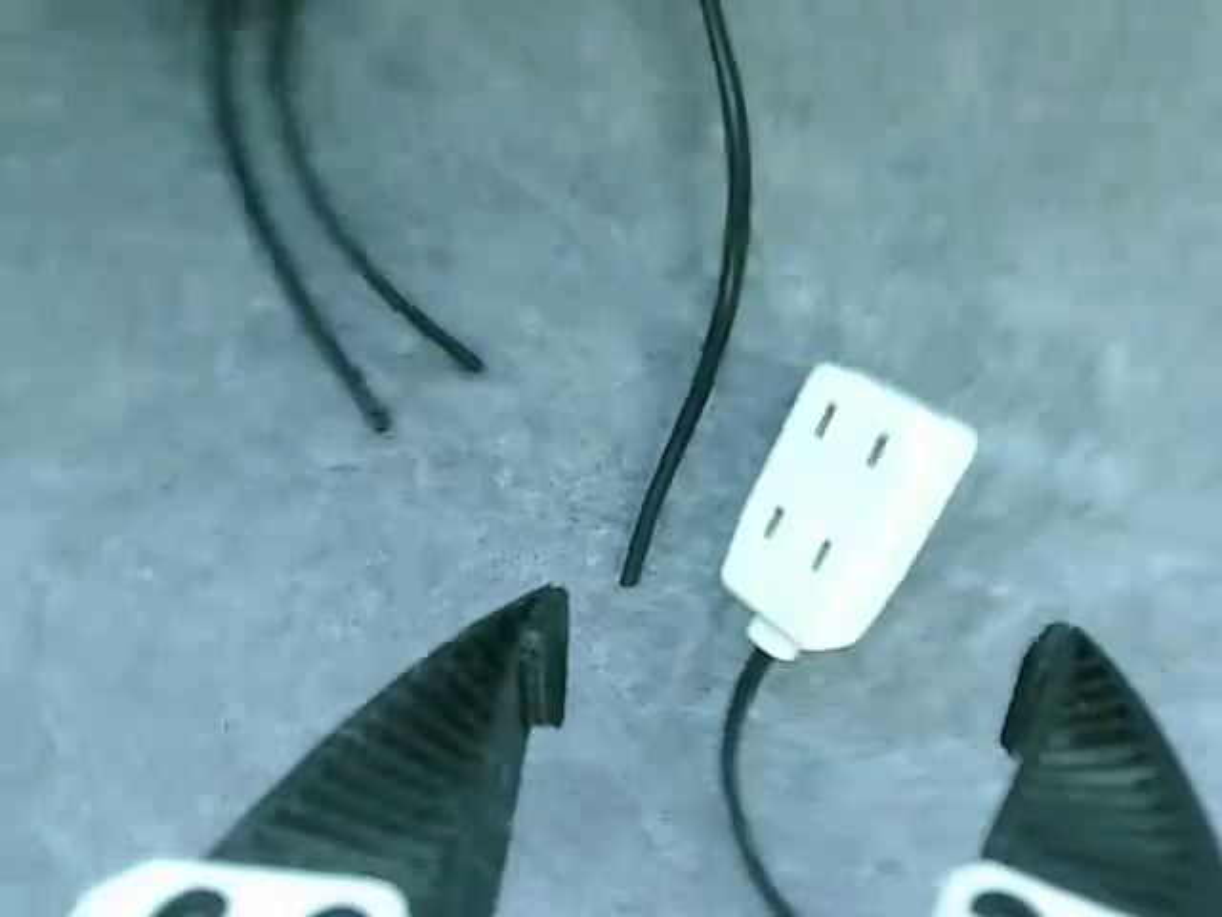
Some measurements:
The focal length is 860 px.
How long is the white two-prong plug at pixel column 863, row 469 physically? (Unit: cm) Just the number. 6.1
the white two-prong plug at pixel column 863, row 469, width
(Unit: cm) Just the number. 3.4
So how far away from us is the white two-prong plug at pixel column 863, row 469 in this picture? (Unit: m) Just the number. 0.162
